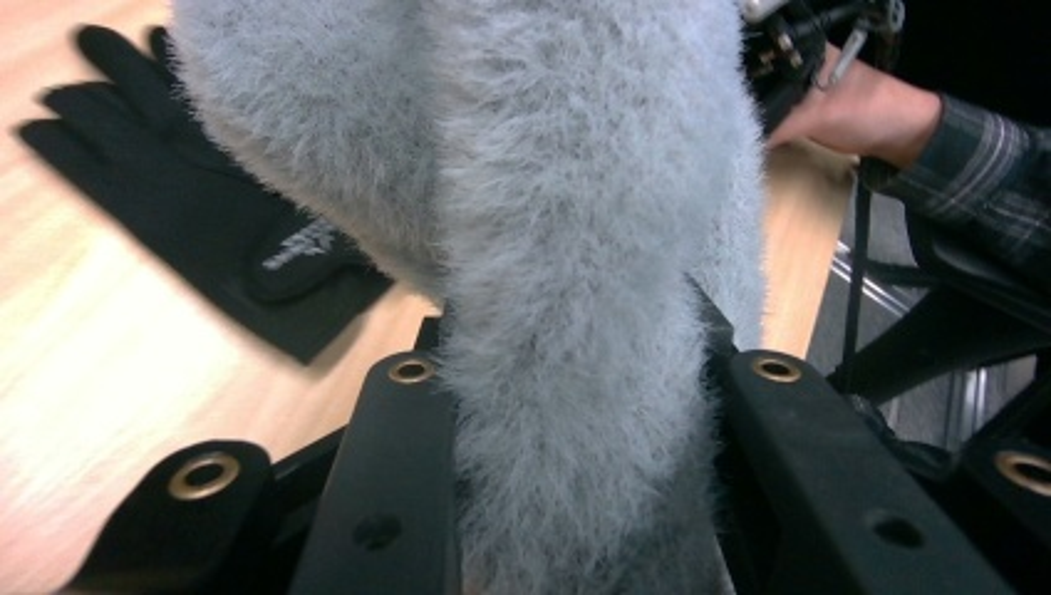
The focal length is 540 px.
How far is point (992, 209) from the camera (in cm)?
36.4
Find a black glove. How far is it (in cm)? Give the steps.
Position in the image: (263, 256)
Edge pixels: (91, 82), (340, 331)
Size in pixels = √((340 − 91)² + (331 − 82)²) = 352 px
True size ≈ 18.0 cm
Distance from the camera = focal length × true size ÷ size in pixels = 540 × 18.0 ÷ 352 = 27.6 cm
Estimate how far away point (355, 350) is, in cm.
26.6
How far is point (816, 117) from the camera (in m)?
0.352
